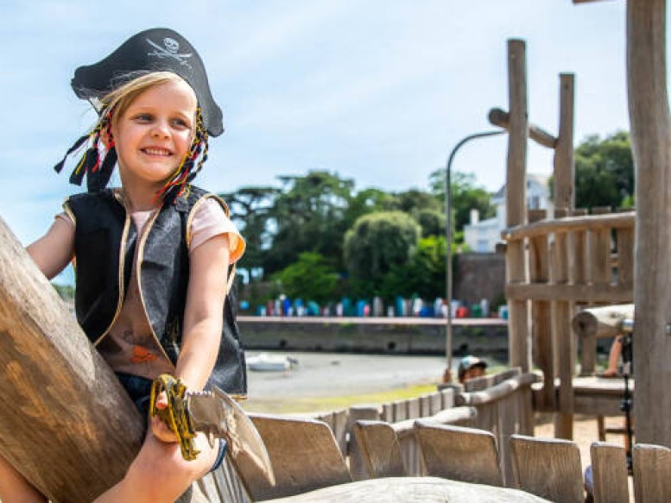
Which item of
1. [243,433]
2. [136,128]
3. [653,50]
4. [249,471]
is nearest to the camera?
[243,433]

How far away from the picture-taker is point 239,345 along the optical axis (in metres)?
2.06

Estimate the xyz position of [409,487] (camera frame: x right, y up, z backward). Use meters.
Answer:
(0.20, -0.63, -2.31)

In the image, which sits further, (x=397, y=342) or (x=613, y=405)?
(x=397, y=342)

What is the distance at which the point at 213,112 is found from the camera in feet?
7.17

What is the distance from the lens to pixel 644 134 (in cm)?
511

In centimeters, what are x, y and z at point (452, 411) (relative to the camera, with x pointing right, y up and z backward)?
(67, -92, -504)

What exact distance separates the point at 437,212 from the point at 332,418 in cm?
5863

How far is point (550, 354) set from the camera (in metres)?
7.07

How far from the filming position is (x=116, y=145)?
2.04 metres

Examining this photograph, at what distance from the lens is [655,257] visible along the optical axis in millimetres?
5051

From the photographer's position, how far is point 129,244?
1.90 metres

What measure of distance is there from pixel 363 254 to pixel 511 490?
51985 mm

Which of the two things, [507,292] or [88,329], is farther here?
[507,292]

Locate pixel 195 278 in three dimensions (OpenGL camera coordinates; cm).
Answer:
(-31, -6, -188)

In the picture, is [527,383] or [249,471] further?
[527,383]

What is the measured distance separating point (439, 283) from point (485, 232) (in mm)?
12783

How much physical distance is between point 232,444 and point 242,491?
0.67 metres

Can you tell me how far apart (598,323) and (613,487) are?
2.52 m

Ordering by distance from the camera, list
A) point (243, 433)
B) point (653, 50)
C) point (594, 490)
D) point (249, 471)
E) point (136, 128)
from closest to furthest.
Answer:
1. point (243, 433)
2. point (136, 128)
3. point (249, 471)
4. point (594, 490)
5. point (653, 50)

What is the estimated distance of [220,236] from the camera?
6.38 ft

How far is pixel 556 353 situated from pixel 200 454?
18.8ft

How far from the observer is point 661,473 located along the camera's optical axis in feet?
8.87
